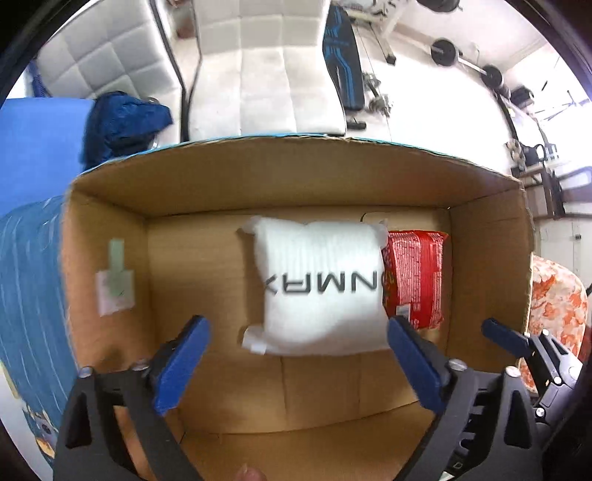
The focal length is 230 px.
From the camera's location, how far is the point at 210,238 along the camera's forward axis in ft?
0.586

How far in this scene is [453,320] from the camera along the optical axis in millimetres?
200

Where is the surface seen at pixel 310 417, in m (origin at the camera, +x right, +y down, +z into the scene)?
(0.014, 0.170, 0.187)

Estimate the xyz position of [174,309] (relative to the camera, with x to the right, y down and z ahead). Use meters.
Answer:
(-0.107, 0.051, 0.174)

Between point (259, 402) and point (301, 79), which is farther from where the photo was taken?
point (301, 79)

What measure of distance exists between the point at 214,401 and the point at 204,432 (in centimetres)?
5.4

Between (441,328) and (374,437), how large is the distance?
136mm

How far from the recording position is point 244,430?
179 millimetres

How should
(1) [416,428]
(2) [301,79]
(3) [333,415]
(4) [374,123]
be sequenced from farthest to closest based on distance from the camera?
(4) [374,123] > (2) [301,79] > (3) [333,415] > (1) [416,428]

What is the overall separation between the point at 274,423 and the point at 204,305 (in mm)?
142

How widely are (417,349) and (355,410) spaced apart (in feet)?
0.582

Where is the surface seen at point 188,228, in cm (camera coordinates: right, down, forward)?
(-9.1, -1.9, 17.7)

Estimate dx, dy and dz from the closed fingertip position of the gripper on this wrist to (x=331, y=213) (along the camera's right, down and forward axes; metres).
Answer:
(0.029, -0.066, 0.058)

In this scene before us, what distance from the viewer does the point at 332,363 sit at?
0.619ft

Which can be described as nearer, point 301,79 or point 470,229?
point 470,229

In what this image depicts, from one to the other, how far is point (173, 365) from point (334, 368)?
161mm

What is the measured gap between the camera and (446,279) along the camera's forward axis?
0.204 m

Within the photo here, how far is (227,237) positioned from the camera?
18.0cm

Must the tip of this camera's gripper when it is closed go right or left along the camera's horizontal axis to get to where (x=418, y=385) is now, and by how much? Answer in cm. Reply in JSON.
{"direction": "right", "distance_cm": 4.8}

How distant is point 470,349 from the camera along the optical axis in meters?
0.166

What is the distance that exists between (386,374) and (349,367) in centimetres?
4.7

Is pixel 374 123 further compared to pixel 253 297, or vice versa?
pixel 374 123

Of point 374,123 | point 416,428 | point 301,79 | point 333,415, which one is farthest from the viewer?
point 374,123

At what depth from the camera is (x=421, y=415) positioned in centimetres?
16.7

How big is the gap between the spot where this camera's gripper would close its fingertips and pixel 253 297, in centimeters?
6.2

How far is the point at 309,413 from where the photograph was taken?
187 millimetres

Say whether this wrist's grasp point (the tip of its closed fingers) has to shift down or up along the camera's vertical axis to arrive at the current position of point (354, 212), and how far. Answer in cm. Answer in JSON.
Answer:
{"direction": "up", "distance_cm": 6.8}
